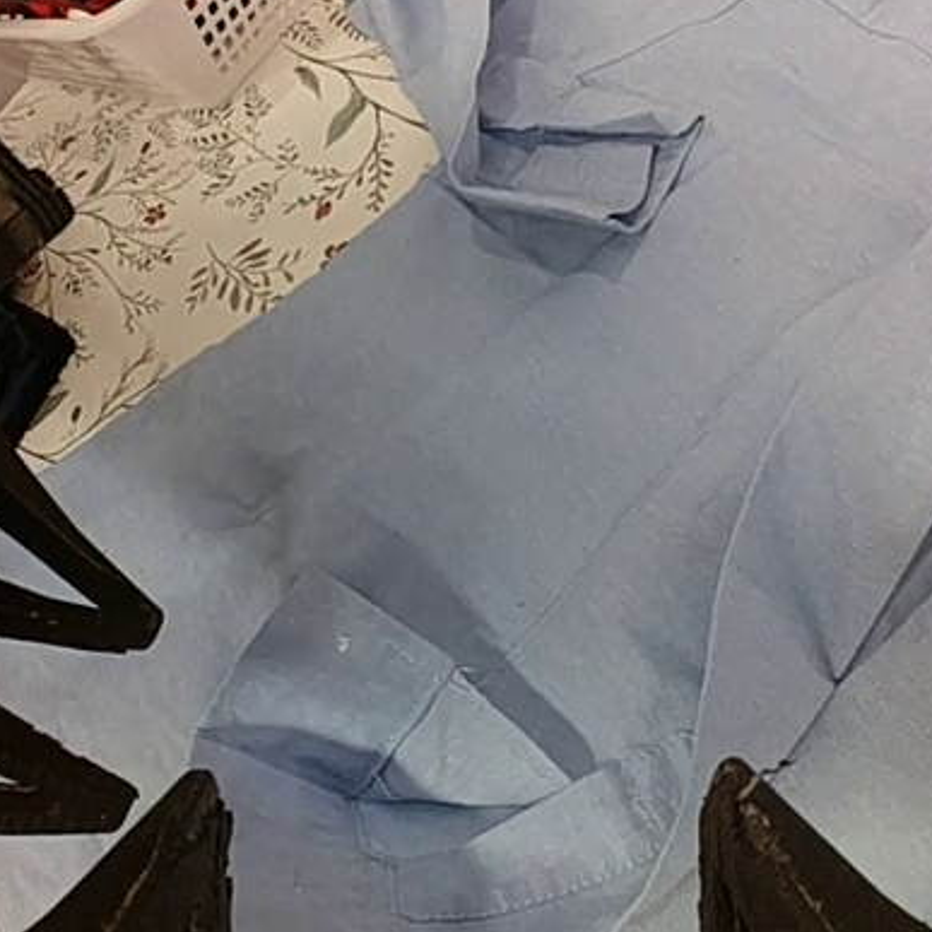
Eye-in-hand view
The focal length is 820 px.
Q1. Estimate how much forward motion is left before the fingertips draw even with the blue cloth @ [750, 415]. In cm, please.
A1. 16.7

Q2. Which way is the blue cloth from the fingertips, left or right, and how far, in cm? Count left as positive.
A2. -9.7

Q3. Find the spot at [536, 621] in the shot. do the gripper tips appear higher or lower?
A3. lower

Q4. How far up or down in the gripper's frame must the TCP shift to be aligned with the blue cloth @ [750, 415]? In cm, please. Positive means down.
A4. 3.0

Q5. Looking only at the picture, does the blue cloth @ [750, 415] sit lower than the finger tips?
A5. no

